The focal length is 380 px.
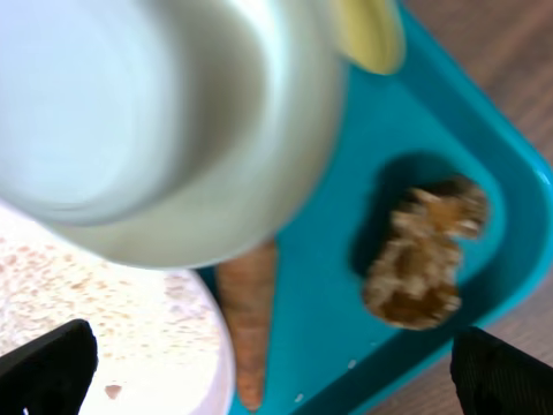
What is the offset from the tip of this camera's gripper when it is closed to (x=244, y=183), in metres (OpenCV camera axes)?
(-0.008, -0.041, 0.018)

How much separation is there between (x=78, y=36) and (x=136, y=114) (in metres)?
0.016

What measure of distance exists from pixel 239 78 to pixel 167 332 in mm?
147

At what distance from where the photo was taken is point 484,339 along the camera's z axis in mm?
84

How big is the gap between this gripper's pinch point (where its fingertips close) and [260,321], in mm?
72

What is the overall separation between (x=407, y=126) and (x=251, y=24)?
88mm

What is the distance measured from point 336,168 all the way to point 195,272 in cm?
8.2

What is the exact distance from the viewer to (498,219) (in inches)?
6.42

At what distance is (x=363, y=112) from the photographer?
0.152 meters

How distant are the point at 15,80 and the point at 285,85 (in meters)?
0.060

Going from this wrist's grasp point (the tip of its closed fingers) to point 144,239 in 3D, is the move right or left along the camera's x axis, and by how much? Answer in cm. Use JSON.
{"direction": "left", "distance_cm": 4.4}

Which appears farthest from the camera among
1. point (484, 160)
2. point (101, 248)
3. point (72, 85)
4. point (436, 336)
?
point (436, 336)

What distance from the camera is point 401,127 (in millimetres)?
153

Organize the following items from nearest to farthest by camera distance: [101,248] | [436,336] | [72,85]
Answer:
[72,85], [101,248], [436,336]

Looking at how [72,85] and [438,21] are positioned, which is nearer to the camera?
[72,85]

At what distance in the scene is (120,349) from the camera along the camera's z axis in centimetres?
18.9

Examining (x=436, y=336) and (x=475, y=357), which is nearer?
(x=475, y=357)

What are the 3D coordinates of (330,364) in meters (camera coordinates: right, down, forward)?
(0.029, 0.084, 0.199)

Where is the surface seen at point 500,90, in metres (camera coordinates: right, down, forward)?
(0.088, -0.046, 0.147)

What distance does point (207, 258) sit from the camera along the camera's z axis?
0.410 ft

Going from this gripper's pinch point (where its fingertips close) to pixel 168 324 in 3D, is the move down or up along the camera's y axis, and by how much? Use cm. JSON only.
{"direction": "down", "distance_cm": 2.5}

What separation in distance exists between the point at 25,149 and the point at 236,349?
0.426 feet

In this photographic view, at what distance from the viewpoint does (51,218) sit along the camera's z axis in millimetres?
79

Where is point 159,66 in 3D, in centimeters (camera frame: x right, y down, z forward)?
(-2.1, -2.5, 6.6)

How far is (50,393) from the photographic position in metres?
0.079

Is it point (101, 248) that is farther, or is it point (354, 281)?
point (354, 281)

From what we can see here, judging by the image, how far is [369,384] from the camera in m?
0.189
